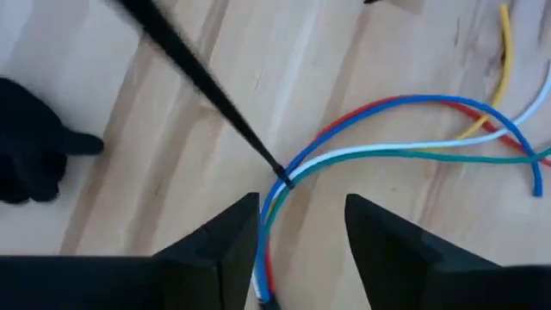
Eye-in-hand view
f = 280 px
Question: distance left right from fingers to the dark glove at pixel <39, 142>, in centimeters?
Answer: 16.6 cm left.

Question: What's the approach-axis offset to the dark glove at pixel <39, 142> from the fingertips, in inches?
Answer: 3.0 in.

